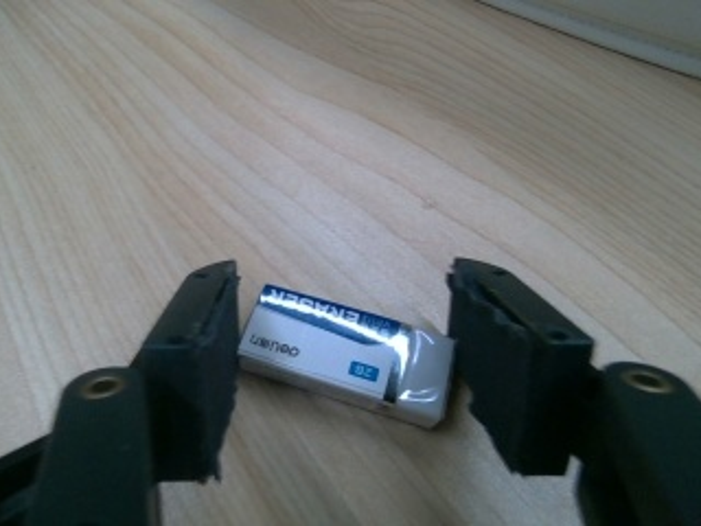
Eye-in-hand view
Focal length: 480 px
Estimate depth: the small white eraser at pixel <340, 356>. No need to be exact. 8 centimetres
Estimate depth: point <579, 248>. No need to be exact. 13 centimetres
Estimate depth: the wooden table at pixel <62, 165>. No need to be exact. 13 centimetres
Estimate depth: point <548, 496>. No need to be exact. 10 centimetres
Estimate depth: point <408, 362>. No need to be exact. 8 centimetres
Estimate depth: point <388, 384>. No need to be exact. 8 centimetres
